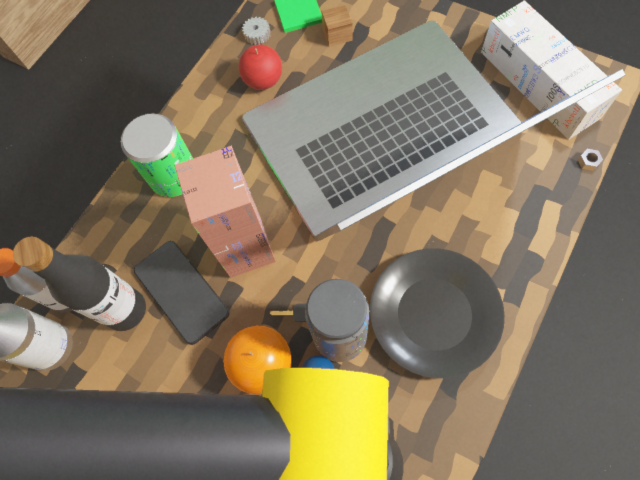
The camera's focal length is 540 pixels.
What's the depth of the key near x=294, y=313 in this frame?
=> 71.1 cm
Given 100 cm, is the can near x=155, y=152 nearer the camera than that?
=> Yep
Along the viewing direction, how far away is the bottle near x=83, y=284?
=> 58.0 cm
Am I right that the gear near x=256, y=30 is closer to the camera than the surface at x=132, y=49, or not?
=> Yep
